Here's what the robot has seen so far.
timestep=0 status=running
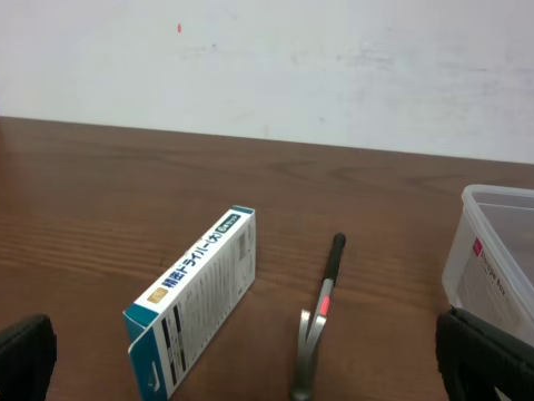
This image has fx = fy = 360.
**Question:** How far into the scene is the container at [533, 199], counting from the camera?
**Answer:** 29.9 centimetres, roughly.

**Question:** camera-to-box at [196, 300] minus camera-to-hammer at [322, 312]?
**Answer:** That's about -5.9 centimetres.

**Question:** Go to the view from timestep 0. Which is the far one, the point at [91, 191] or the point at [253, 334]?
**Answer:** The point at [91, 191], it's more distant.

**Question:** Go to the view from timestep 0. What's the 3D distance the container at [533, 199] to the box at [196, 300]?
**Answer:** Close to 28.0 centimetres.

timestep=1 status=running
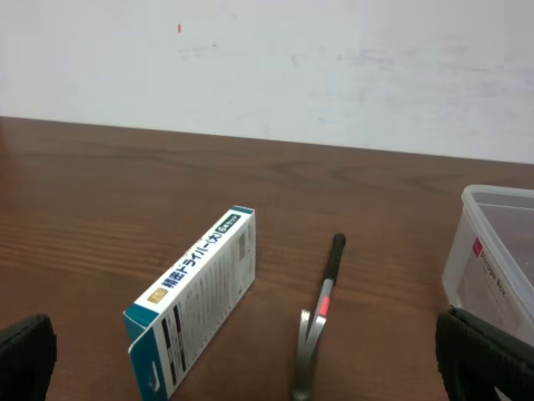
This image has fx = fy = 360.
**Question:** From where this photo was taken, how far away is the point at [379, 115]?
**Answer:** Roughly 57.2 centimetres from the viewpoint.

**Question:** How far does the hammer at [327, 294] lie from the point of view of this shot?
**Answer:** About 31.8 centimetres.

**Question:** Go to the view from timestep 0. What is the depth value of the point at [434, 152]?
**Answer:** Roughly 59.6 centimetres from the viewpoint.

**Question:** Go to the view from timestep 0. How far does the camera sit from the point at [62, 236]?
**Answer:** It's 37.8 centimetres away.

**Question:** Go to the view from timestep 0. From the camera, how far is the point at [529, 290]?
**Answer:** The camera is 21.0 centimetres from the point at [529, 290].

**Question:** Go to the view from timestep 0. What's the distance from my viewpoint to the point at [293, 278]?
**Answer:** Its depth is about 34.8 centimetres.

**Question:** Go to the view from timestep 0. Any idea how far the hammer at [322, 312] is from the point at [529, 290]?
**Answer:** Around 14.6 centimetres.

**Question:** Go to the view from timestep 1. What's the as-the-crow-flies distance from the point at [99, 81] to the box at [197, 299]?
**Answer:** About 49.7 centimetres.

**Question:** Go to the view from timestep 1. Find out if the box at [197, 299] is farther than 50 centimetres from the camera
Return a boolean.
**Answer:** False

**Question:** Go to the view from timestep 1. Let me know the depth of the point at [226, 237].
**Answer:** Somewhere near 27.0 centimetres.

